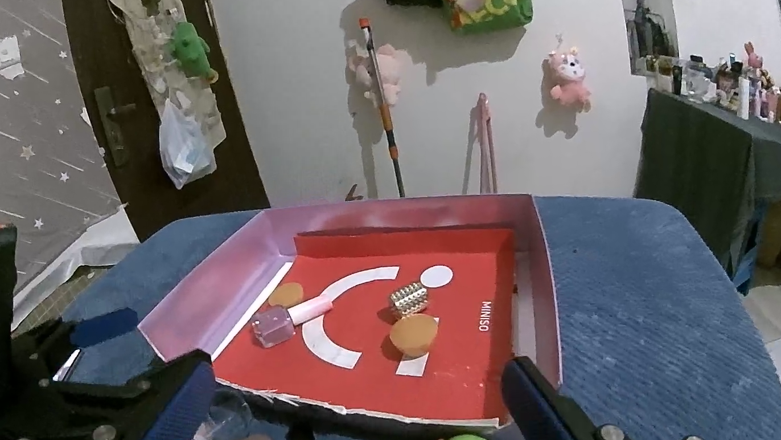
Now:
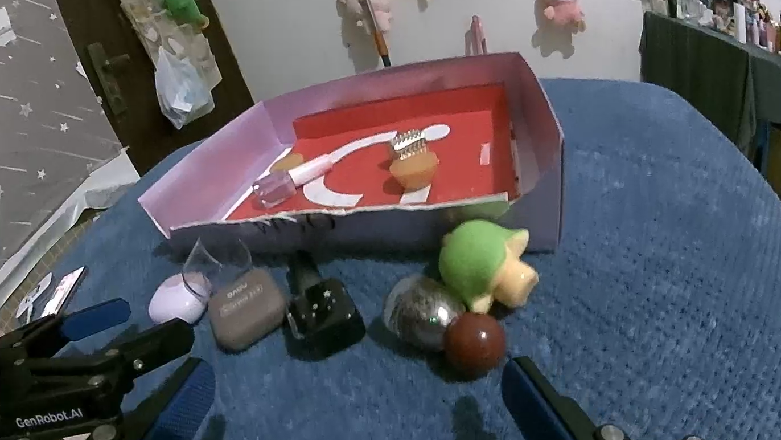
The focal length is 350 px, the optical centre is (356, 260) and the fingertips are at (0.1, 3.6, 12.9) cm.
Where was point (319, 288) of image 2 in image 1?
out of view
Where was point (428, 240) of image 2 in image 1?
[420, 433]
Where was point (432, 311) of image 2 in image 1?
out of view
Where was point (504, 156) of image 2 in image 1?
[503, 321]
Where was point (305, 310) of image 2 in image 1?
out of view
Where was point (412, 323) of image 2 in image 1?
out of view
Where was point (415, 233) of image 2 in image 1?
[409, 429]
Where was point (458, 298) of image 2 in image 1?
out of view
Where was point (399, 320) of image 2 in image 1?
out of view
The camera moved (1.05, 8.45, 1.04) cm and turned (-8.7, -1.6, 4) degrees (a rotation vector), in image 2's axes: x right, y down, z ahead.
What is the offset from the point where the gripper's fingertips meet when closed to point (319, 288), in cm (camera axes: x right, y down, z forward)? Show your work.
Same point in image 1: out of view, so can't triangulate
Depth ≈ 18.5 cm
Right of the camera = (x - centre x) × depth / focal length = (319 - 356) × 18.5 / 350 = -2.0 cm
Down from the camera = (y - centre y) × depth / focal length = (288 - 260) × 18.5 / 350 = 1.5 cm
From the fingertips = (right, down, depth) - fingertips = (-2.0, 1.5, 18.5) - (0.1, 3.6, 12.9) = (-2.1, -2.1, 5.6) cm
Would closing now pinch that exact spot? no
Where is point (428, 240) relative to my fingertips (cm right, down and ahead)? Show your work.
Same point in image 1: (420, 433)
Lens distortion: too large to triangulate
Depth ≈ 19.5 cm
Right of the camera = (x - centre x) × depth / focal length = (428 - 356) × 19.5 / 350 = 4.0 cm
Down from the camera = (y - centre y) × depth / focal length = (240 - 260) × 19.5 / 350 = -1.1 cm
From the fingertips = (right, down, depth) - fingertips = (4.0, -1.1, 19.5) - (0.1, 3.6, 12.9) = (3.9, -4.7, 6.6) cm
Would closing now pinch that exact spot? no
